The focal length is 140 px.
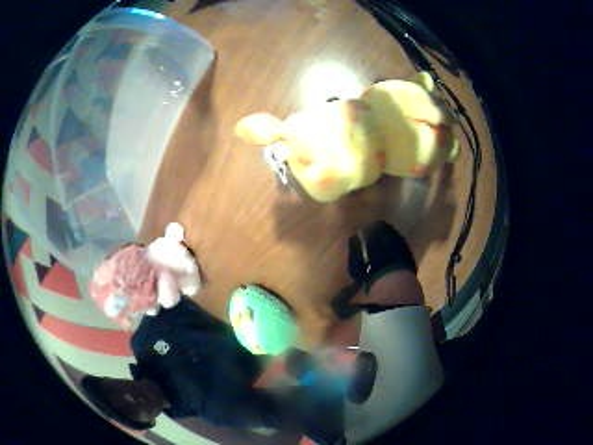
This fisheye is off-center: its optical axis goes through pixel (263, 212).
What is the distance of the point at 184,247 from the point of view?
9.39 inches

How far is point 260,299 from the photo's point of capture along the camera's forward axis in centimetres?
19.1

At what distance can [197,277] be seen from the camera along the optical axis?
247 mm

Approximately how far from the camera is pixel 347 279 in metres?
0.15

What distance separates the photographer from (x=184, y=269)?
0.726ft

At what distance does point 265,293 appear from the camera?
0.20m

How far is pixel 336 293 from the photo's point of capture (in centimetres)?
16.7

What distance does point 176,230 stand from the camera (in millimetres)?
233
